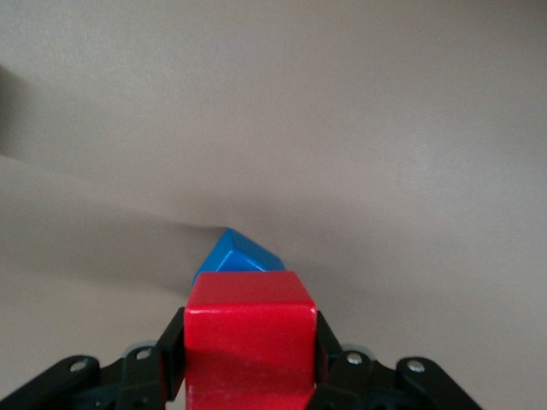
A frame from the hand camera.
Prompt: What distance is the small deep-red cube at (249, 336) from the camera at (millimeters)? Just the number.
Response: 125

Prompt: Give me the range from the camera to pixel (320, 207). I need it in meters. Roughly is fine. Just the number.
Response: 0.26

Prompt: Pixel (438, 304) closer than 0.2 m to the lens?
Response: No.

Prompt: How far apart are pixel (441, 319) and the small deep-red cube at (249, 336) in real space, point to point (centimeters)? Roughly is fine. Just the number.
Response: 24

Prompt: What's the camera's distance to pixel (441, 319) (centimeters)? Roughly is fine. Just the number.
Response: 30

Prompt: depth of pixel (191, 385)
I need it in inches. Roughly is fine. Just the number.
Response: 5

